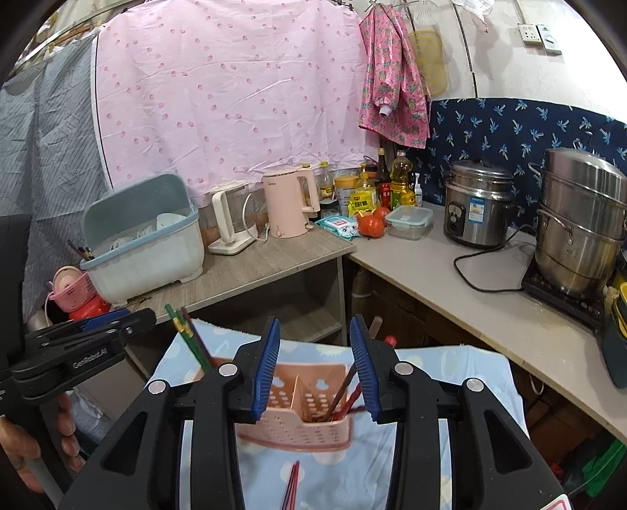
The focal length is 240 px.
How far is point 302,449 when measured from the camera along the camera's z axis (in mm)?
277

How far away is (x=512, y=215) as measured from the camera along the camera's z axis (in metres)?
0.739

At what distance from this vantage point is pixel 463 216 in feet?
2.093

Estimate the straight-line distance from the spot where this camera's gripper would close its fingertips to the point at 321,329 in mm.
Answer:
817

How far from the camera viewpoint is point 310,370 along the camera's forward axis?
0.267 metres

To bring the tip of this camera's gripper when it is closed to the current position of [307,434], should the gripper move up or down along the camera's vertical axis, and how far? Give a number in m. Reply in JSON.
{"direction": "down", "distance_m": 0.172}

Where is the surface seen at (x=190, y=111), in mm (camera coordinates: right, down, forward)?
(-431, -527, 638)

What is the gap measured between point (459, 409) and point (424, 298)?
49.7cm

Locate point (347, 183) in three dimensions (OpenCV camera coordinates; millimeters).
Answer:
(126, -320, 932)

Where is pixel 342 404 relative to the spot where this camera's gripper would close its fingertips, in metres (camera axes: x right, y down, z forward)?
(0.031, 0.132, 0.127)

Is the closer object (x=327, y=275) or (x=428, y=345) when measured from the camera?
(x=428, y=345)

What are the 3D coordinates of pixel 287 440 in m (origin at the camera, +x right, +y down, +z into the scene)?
(-0.038, 0.240, 0.266)

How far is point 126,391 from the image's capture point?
561mm

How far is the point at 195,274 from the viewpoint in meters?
0.662

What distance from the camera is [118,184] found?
61.7 cm

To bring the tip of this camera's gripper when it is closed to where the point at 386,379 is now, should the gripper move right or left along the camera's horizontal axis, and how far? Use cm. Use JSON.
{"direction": "right", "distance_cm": 2.3}

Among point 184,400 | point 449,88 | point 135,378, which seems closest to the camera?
point 184,400

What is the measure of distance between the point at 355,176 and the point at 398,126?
353 mm

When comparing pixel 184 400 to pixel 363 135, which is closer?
pixel 184 400

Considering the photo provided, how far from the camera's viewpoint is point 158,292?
2.018 ft

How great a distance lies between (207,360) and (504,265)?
766 mm

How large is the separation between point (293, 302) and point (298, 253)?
0.407 meters

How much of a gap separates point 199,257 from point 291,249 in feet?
0.930

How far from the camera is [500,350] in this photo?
1.125ft

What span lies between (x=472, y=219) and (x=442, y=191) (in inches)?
19.43

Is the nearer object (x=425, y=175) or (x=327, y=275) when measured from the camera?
(x=327, y=275)

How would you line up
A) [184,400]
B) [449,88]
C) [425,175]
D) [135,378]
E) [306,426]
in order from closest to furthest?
[184,400] < [306,426] < [135,378] < [449,88] < [425,175]
